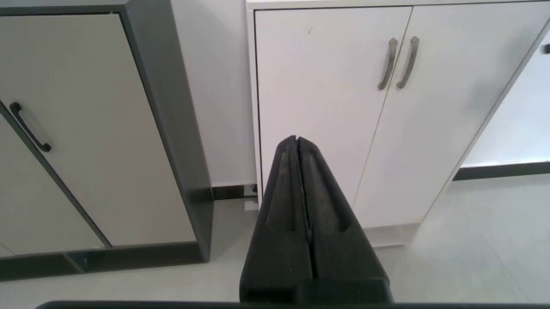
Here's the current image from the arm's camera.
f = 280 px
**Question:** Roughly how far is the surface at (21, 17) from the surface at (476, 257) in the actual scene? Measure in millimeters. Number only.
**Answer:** 1193

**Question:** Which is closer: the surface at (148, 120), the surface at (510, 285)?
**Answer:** surface at (148, 120)

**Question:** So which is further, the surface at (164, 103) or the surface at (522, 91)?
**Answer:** surface at (522, 91)

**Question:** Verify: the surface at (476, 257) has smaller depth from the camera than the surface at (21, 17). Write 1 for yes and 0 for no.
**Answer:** 0

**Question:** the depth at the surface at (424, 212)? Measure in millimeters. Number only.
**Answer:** 780

